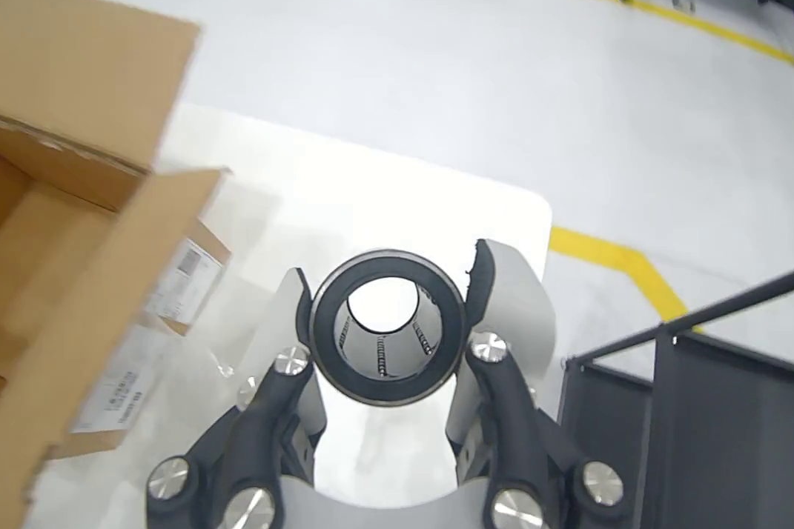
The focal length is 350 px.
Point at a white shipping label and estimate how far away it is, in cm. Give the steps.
Location: (117, 396)
Edges: (97, 431), (155, 329)
Apparent size = sqrt((155 - 97)**2 + (431 - 329)**2) = 117 px
Actual size ~ 10.0 cm
Distance = focal length * actual size / apparent size = 350 * 10.0 / 117 = 29.9 cm
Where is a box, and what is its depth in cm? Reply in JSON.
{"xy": [74, 255], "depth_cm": 40.2}
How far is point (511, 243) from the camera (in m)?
0.432
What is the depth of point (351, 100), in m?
1.285
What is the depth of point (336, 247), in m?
0.424
